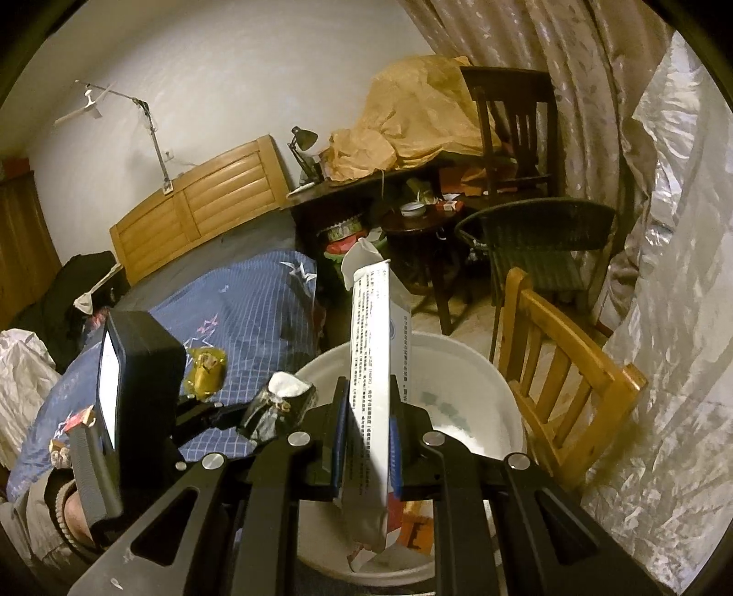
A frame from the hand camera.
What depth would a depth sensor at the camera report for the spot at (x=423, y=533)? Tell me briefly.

The depth at the spot at (x=423, y=533) is 0.26 m.

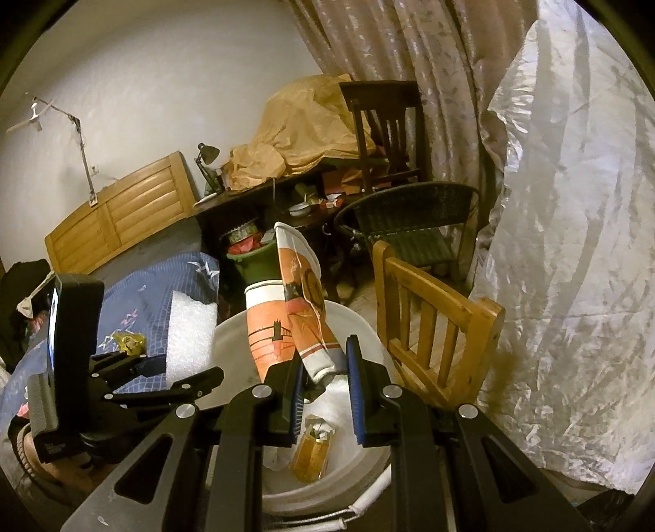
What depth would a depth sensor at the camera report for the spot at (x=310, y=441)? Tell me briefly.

The depth at the spot at (x=310, y=441) is 0.30 m.

